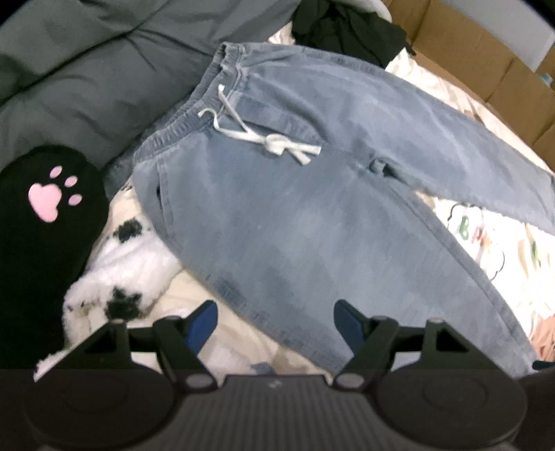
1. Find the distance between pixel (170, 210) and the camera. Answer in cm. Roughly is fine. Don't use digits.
twenty-eight centimetres
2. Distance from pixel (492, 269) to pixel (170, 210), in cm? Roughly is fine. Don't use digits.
forty-eight centimetres
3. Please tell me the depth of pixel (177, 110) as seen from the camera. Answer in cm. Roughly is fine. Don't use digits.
thirty-seven centimetres
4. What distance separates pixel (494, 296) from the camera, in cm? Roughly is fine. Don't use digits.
twenty-eight centimetres
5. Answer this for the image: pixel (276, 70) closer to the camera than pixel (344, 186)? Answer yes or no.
no
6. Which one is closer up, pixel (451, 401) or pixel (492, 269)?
pixel (451, 401)
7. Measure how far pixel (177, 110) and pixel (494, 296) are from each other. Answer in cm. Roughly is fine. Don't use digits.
fifty-nine centimetres
